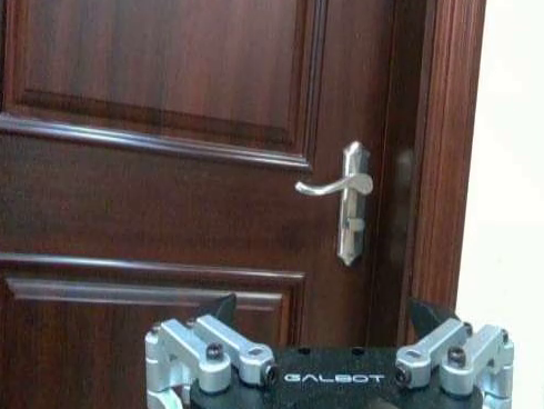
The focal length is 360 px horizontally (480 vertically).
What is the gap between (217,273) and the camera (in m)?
0.567

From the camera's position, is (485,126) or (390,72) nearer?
(485,126)

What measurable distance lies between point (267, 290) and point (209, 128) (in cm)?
20.8

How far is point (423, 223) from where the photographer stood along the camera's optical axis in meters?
0.499

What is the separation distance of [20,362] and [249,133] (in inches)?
15.84

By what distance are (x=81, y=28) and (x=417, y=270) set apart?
0.533 metres

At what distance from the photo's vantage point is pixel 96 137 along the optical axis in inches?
20.75

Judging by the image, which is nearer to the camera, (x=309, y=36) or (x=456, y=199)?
(x=456, y=199)

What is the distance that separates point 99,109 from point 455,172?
50.4cm

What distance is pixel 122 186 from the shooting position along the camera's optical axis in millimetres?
539

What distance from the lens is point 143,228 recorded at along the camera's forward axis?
0.547m

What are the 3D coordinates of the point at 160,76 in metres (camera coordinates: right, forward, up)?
(-0.159, 0.534, 0.139)

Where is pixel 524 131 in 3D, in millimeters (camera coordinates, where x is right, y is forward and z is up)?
(383, 512, 82)

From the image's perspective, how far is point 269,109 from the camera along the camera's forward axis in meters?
0.558

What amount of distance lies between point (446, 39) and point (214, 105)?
1.111ft

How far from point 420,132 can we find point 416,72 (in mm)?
70

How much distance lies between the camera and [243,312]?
57.9 centimetres

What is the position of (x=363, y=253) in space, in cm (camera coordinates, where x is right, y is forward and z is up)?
(15.4, 59.5, -6.1)

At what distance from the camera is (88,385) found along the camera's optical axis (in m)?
0.562

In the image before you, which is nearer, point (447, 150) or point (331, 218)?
point (447, 150)

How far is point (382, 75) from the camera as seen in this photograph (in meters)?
0.575
